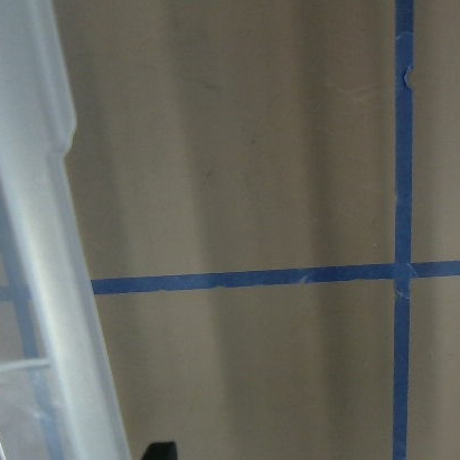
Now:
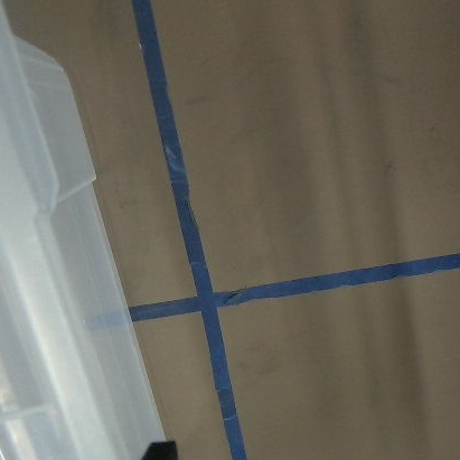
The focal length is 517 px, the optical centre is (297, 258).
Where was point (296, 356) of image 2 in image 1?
[111, 356]
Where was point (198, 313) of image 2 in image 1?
[11, 303]
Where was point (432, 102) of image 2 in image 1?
[254, 114]
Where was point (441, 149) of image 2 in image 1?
[263, 163]
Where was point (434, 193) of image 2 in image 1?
[256, 206]
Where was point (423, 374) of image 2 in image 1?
[243, 387]
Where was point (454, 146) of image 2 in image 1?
[277, 161]
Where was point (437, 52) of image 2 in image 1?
[259, 62]
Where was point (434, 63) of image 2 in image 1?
[256, 74]
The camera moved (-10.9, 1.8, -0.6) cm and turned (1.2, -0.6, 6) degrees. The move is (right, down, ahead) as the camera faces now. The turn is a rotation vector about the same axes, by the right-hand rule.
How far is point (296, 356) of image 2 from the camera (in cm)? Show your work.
Same point in image 1: (111, 356)
Lens distortion: small
Corrected for the turn = (111, 356) rotated by (-1.2, 0.6, -6) degrees = (128, 386)
Shift in x = 128 − 296 = -168 px
Pixels from centre = 128 − 297 = -169 px
Depth = (focal length × move right − pixels from centre × move ahead) ÷ shift = (517 × (-10.9) − (-169) × (-0.6)) ÷ (-168) = (-5635.3 − 101.4) ÷ (-168) = -5736.7 ÷ (-168) = 34.1 cm
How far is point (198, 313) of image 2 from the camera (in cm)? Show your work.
Same point in image 1: (11, 303)
Lens distortion: small
Corrected for the turn = (11, 303) rotated by (-1.2, 0.6, -6) degrees = (24, 343)
Shift in x = 24 − 198 = -174 px
Pixels from centre = 24 − 297 = -273 px
Depth = (focal length × move right − pixels from centre × move ahead) ÷ shift = (517 × (-10.9) − (-273) × (-0.6)) ÷ (-174) = (-5635.3 − 163.8) ÷ (-174) = -5799.1 ÷ (-174) = 33.3 cm
